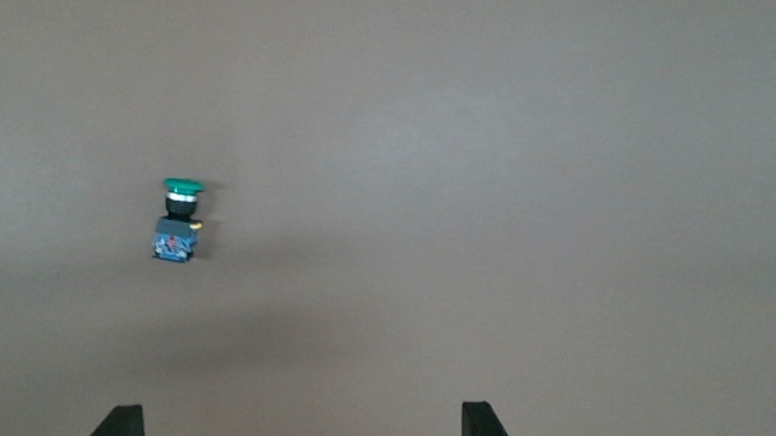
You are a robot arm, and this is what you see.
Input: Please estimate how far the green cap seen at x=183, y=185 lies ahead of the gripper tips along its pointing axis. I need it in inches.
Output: 14.4 in
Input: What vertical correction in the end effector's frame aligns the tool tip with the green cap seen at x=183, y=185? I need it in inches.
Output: 1.8 in up
